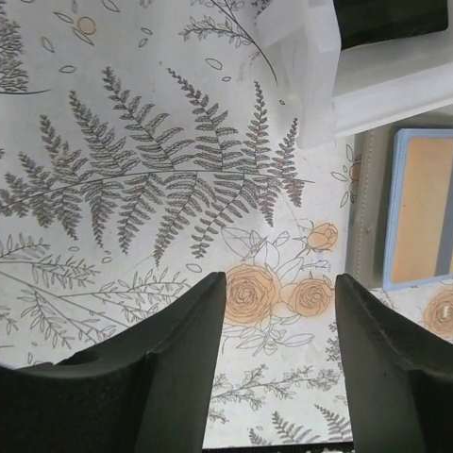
Which way, and how far, should the hand shift sideways to be centered on the white plastic box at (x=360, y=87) in centimeters? Leave out the unit. Positive means right.
3.4

Compute the distance along the gripper's forward axis from the finger tips to the white plastic box. [centimeters] Leave out the unit.
8.1

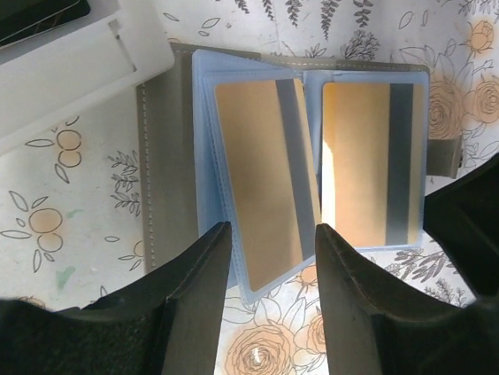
Which way, and how far, should the hand shift sideways to be centered on the grey card holder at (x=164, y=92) in centimeters? Leave out the unit. Positive means right.
-5.1

Compute the distance along the gripper's forward axis from the finger tips to the thin tan-gold credit card at (x=372, y=139). [centimeters] Leave out the unit.
6.1

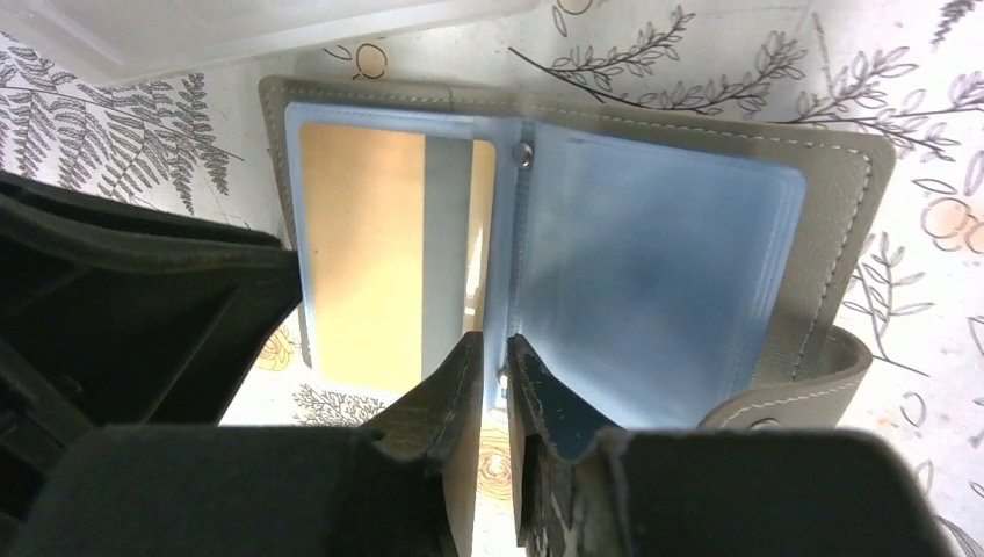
Which way, and how far, should the hand shift sideways to be centered on the thin tan-gold credit card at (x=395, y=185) in centimeters? Leave out the unit. Use signs: + is right.
-2.7

Compute the distance along the gripper's forward axis from the finger tips to the thin tan-gold credit card. [centimeters] Leave out the unit.
2.5

